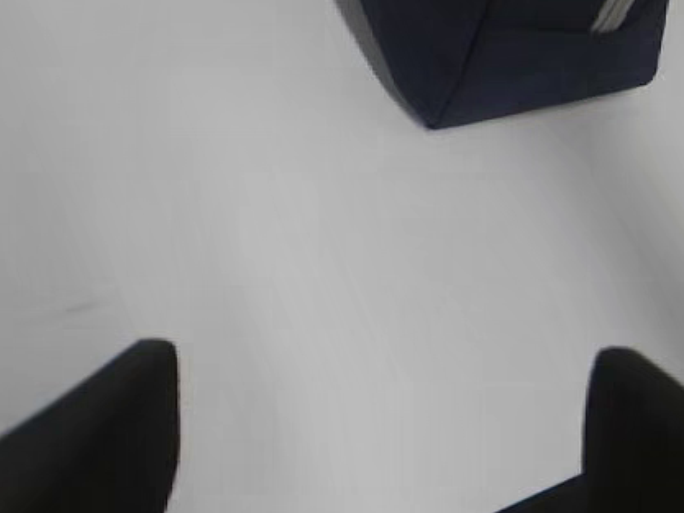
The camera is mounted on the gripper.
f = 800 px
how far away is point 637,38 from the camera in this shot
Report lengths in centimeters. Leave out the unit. 40.6
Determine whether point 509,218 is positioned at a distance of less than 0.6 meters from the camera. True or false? True
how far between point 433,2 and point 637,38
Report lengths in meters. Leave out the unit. 0.109
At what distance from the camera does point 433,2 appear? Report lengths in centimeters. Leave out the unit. 38.7
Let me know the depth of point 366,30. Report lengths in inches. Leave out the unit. 18.5
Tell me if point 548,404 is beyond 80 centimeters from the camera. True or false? False
